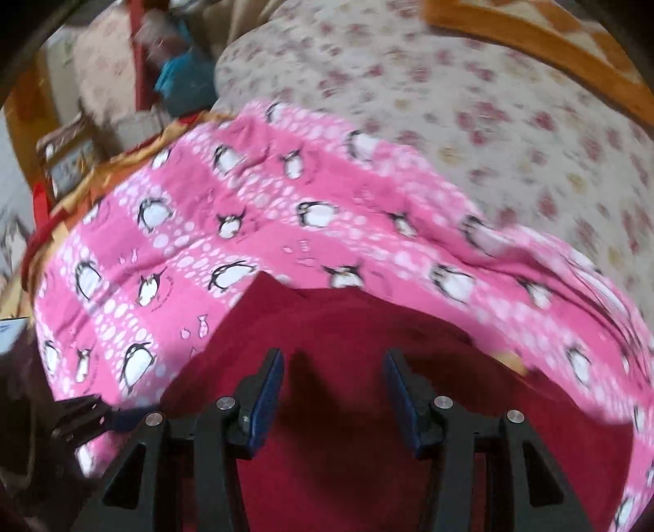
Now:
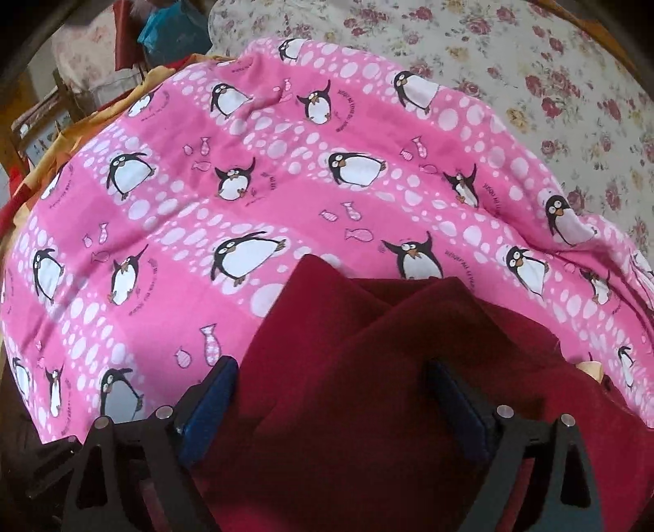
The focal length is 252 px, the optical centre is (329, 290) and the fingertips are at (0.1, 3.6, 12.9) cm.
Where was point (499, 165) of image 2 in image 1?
[426, 199]
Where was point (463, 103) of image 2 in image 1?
[397, 152]
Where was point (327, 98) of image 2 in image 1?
[300, 156]
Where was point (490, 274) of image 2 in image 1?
[409, 286]
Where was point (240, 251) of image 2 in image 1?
[228, 273]
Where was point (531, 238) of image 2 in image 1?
[462, 257]
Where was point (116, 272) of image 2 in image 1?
[142, 284]
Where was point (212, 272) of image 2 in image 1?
[209, 285]
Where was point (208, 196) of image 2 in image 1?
[211, 234]
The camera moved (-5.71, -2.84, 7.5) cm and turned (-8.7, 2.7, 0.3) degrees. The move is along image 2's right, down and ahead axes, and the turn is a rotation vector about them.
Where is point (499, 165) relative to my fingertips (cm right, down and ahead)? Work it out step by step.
In image 1: (426, 199)
Lens distortion: too large to triangulate
Estimated depth ≈ 16.8 cm
Right of the camera ≈ 15.4 cm
Down from the camera ≈ -11.2 cm
Offset = (right, down, depth) - fingertips = (15.4, -11.2, 16.8) - (0.1, 3.6, 12.9) = (15.3, -14.8, 3.9) cm
Between the fingers? no
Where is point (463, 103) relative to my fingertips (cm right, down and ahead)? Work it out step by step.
In image 1: (397, 152)
Lens distortion: too large to triangulate
Estimated depth ≈ 15.9 cm
Right of the camera ≈ 12.3 cm
Down from the camera ≈ -17.2 cm
Offset = (right, down, depth) - fingertips = (12.3, -17.2, 15.9) - (0.1, 3.6, 12.9) = (12.2, -20.8, 3.0) cm
Between the fingers? no
